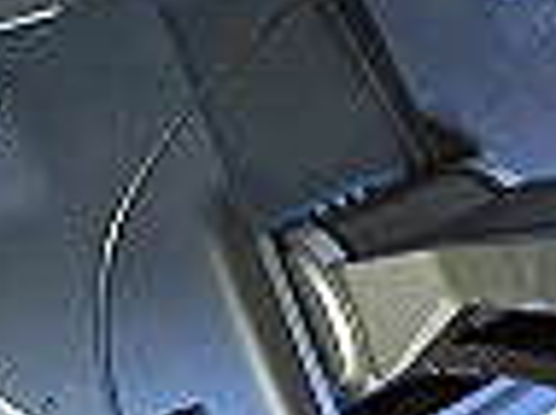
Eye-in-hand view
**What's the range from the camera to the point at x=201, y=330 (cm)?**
38.1

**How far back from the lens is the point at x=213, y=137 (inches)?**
17.7

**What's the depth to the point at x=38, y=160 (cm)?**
38.5

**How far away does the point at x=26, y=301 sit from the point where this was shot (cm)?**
36.2

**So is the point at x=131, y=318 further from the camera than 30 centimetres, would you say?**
Yes

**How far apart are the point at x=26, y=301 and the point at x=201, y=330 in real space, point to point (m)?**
0.124

